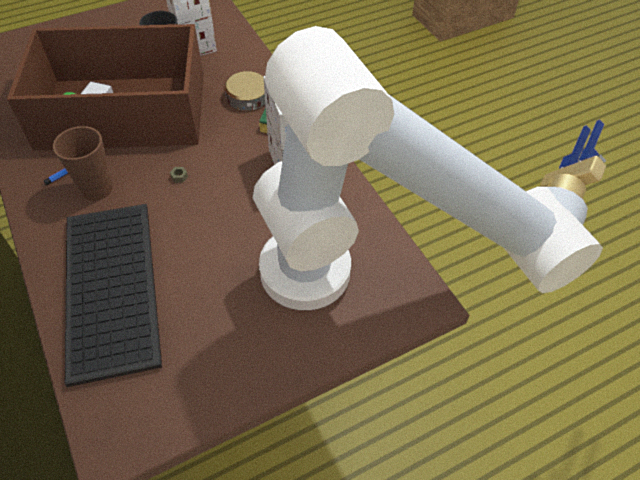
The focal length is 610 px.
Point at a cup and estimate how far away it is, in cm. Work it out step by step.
Position in the image: (86, 167)
Edges: (68, 129), (109, 193)
Size in pixels = √((109 − 68)² + (193 − 129)²) = 76 px
Real size ≈ 12.3 cm
Distance from the camera = focal length × real size / size in pixels = 610 × 12.3 / 76 = 98.7 cm
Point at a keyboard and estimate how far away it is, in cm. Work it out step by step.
Position in the image: (110, 296)
Edges: (66, 299), (154, 291)
Size in pixels = √((154 − 66)² + (299 − 291)²) = 88 px
Real size ≈ 12.9 cm
Distance from the camera = focal length × real size / size in pixels = 610 × 12.9 / 88 = 89.4 cm
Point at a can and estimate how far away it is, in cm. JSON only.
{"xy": [245, 91], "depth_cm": 116.2}
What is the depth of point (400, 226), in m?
1.015
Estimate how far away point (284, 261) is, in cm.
88.4
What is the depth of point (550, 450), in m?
1.569
